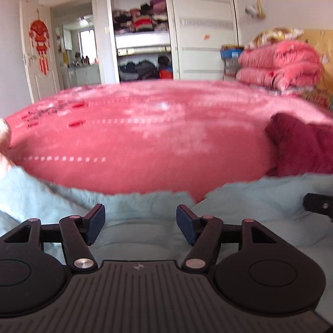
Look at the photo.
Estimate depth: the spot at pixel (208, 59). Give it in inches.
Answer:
79.0 inches.
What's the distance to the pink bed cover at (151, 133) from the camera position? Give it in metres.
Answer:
0.395 metres.
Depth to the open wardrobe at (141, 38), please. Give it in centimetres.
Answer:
189.3 centimetres.
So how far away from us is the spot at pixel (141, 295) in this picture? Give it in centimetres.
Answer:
4.7 centimetres.
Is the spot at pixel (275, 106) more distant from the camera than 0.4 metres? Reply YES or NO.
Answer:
YES.
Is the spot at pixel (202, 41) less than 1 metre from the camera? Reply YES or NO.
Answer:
NO.
